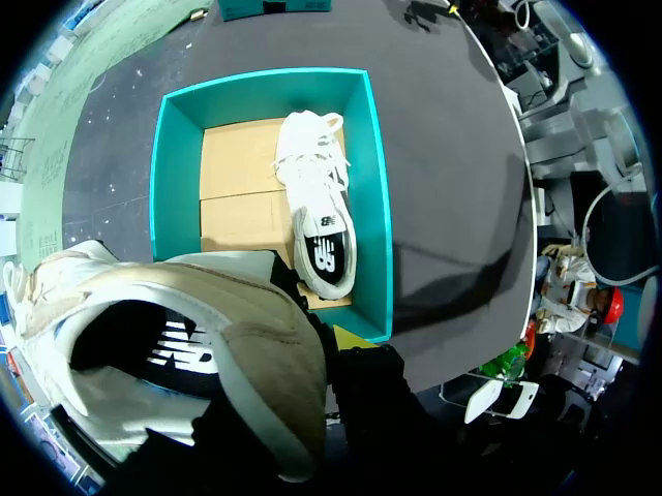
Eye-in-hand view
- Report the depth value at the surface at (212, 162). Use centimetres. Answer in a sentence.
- The camera is separated from the surface at (212, 162) by 33.9 centimetres.
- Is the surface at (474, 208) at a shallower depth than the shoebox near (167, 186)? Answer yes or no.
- no
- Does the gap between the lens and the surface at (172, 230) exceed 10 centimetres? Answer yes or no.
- yes
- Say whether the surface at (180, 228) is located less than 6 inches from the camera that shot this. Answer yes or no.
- no
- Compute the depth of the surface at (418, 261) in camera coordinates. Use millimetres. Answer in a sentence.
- The camera is separated from the surface at (418, 261) by 403 millimetres.
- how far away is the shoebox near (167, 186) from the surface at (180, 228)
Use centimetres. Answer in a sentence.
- From the surface at (180, 228) to the shoebox near (167, 186) it is 6.9 centimetres.
